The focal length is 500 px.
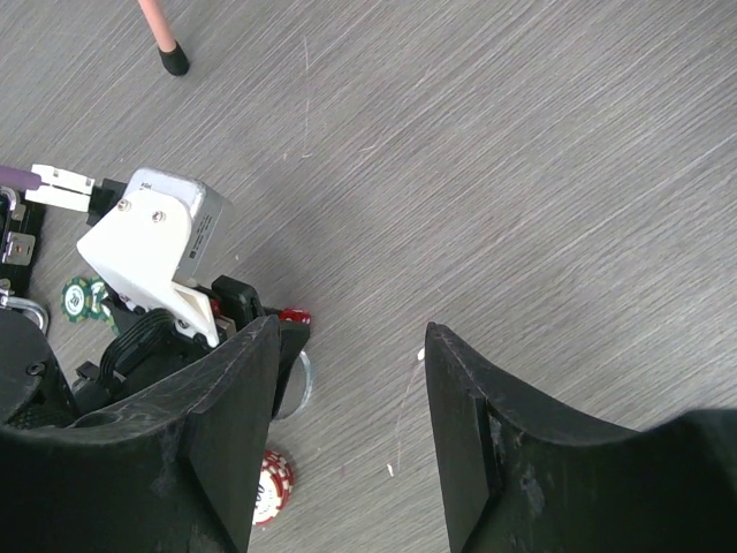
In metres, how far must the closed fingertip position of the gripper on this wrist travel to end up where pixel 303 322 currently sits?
0.217

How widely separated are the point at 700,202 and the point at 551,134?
3.73 inches

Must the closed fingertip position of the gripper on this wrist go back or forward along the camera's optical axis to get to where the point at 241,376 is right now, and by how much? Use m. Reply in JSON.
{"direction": "back", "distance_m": 0.047}

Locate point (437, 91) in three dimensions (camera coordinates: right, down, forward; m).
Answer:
(0.047, -0.128, 0.346)

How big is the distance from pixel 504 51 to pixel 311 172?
15.7cm

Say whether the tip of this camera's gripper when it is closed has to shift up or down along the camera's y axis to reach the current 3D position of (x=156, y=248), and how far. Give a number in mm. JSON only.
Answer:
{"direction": "up", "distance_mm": 29}

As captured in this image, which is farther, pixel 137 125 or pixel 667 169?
pixel 137 125

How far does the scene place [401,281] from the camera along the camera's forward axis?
1.134 ft

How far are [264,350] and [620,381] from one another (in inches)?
9.82

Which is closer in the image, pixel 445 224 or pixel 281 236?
pixel 445 224

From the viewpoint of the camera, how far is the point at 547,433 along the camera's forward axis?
0.223 ft

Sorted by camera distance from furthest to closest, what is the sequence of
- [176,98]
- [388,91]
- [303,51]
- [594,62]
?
[176,98], [303,51], [388,91], [594,62]

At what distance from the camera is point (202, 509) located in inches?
3.06

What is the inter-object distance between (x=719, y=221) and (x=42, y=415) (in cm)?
34.0

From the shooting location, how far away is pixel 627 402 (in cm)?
29.6

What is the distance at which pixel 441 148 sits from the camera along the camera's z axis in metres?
0.343

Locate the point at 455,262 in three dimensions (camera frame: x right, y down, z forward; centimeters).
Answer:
(5.8, -1.0, 33.4)

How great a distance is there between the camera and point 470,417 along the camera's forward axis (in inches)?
3.48

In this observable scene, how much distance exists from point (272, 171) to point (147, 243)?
200mm

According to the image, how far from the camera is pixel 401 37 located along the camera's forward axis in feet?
1.173

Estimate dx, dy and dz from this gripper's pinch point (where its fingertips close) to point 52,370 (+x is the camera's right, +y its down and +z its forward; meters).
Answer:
(-0.094, 0.012, 0.004)

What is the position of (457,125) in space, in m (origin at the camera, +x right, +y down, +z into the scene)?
(0.061, -0.103, 0.340)

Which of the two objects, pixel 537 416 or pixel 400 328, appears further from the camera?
pixel 400 328

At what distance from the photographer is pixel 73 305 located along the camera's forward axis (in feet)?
1.431

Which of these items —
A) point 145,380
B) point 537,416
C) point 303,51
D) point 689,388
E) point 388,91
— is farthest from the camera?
point 303,51

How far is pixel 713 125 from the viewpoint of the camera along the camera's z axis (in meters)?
0.291

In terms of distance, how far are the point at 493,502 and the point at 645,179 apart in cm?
28.5
